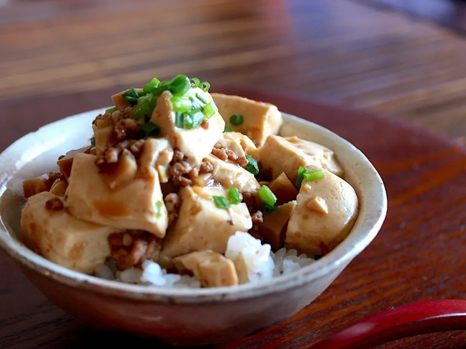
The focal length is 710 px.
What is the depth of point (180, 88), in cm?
23.3
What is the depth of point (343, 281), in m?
0.26
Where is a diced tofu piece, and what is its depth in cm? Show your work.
Position in the image: (63, 236)
Edges: (22, 214), (105, 258)
Size in pixels = √((105 − 22)² + (258 − 214)²) = 94 px
Actual size ≈ 2.9 cm
Depth = focal length × actual size / size in pixels = 710 × 2.9 / 94 = 21.9 cm
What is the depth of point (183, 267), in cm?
22.2
